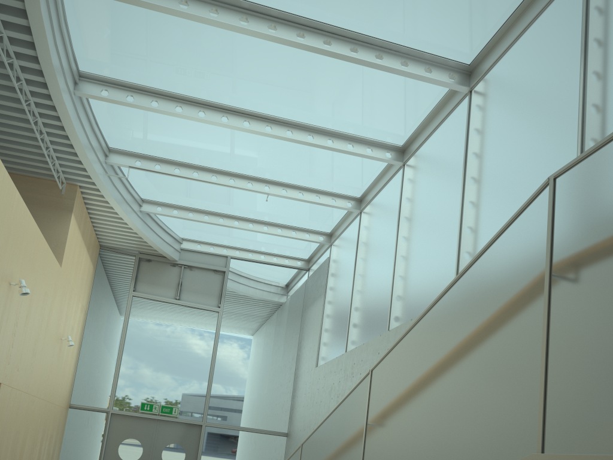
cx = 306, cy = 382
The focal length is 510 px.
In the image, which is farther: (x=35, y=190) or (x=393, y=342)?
(x=35, y=190)

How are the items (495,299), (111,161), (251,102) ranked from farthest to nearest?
1. (111,161)
2. (251,102)
3. (495,299)

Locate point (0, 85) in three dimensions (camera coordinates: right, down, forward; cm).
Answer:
(-360, -349, 599)

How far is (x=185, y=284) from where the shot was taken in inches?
457

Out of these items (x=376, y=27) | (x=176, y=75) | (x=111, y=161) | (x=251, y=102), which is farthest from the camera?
(x=111, y=161)

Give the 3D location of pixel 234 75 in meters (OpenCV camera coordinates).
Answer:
(-0.87, -3.74, 6.19)

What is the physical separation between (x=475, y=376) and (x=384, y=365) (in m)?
0.97

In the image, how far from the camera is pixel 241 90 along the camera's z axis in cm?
646

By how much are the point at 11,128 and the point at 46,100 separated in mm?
1052

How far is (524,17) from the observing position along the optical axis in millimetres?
5004

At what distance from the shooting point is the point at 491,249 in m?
2.15

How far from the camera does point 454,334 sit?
234 cm

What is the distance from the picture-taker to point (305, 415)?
1054 centimetres

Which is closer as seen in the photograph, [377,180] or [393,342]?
[393,342]

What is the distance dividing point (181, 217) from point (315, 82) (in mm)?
4550

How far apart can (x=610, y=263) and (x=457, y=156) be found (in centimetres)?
506

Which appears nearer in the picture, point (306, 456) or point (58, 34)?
point (306, 456)

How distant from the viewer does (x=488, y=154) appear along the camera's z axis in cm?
529

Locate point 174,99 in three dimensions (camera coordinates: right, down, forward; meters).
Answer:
(-1.73, -3.69, 6.65)

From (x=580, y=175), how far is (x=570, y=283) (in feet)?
1.24

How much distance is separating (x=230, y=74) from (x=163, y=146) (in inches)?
82.8

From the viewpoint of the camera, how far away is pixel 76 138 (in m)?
6.81

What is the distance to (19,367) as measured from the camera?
6713 millimetres
